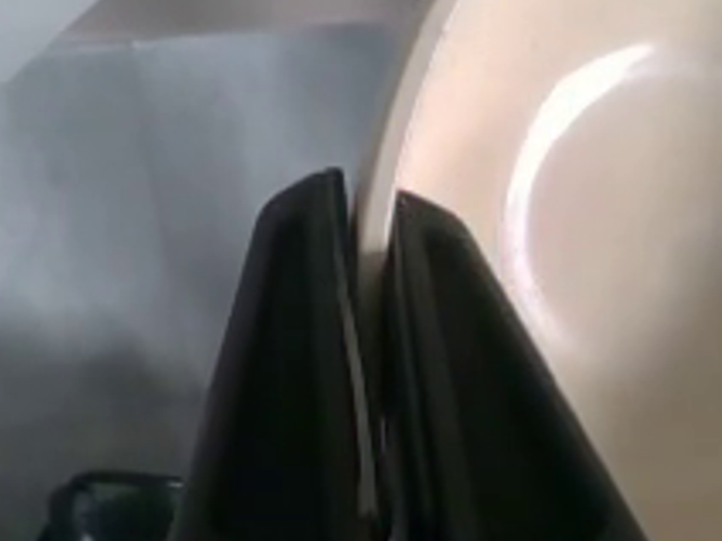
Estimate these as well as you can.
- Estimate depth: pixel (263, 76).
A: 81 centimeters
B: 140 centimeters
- A: 81 centimeters
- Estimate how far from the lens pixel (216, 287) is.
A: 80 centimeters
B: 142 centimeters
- A: 80 centimeters
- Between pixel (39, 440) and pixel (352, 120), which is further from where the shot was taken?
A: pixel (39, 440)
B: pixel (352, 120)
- B: pixel (352, 120)
